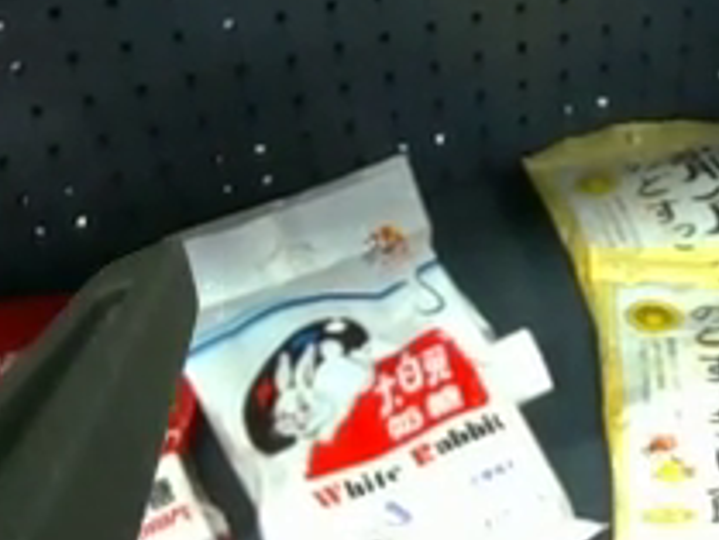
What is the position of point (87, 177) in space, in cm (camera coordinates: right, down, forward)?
(-13.1, -4.5, 59.9)

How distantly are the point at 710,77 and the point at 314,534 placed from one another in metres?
0.357

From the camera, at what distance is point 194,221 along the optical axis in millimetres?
630

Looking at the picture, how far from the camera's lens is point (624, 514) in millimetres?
463

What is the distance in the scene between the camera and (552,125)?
25.18 inches

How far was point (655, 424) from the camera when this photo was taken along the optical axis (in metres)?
0.486

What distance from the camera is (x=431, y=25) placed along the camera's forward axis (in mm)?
584

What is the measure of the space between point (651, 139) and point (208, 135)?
9.63 inches

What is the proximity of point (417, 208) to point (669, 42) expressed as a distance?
0.181m

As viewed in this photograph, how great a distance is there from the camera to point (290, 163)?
0.618 meters

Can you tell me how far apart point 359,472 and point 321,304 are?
88mm

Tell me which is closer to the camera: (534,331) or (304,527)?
(304,527)

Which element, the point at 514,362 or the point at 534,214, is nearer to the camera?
the point at 514,362

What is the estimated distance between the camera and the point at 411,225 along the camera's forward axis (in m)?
0.560

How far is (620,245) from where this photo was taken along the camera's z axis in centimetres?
57.7

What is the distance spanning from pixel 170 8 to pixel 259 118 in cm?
7.4

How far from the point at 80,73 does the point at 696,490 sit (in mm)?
341

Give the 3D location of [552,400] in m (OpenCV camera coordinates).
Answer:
(0.092, 0.062, 0.526)

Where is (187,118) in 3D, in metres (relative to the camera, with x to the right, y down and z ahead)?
(-0.081, -0.074, 0.589)

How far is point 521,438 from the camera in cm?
48.6
